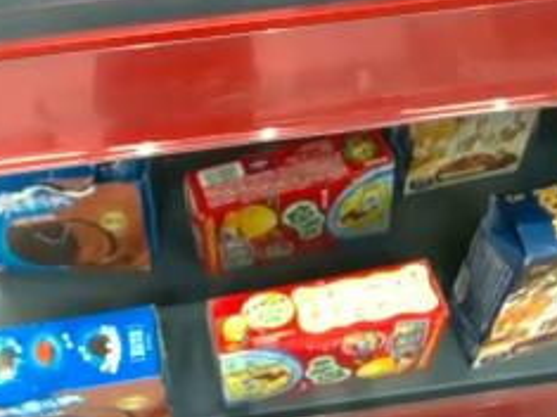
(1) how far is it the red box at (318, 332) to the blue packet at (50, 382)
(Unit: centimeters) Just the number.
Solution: 16.5
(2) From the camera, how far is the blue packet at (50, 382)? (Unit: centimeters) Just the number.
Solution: 45.8
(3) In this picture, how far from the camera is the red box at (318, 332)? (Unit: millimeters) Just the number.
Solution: 480
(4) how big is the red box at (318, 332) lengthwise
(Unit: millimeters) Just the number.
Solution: 148
